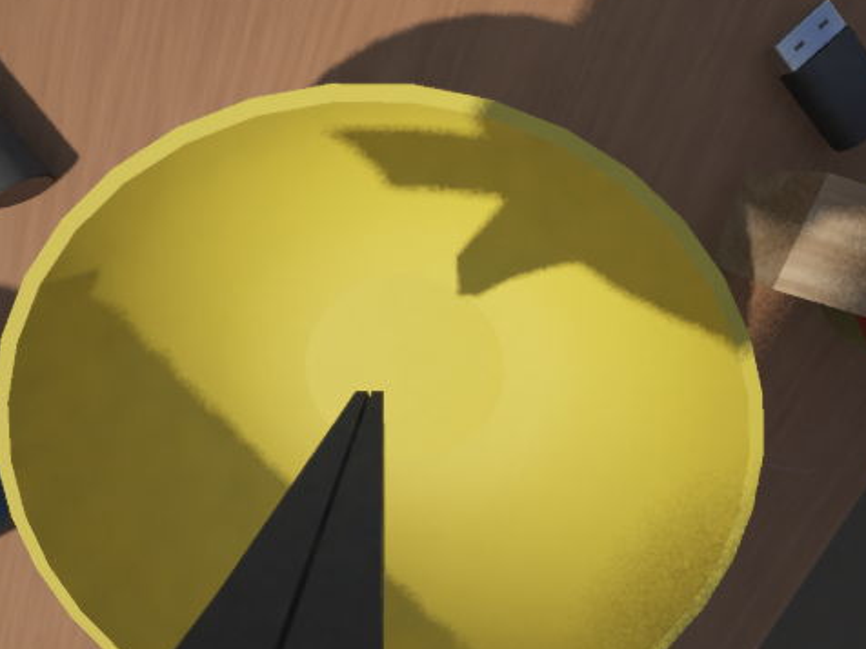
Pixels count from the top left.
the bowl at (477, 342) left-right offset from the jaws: 2.7 cm to the right
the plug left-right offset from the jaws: 12.4 cm to the right
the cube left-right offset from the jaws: 11.4 cm to the right
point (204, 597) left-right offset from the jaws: 5.2 cm to the left
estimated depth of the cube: 12.4 cm
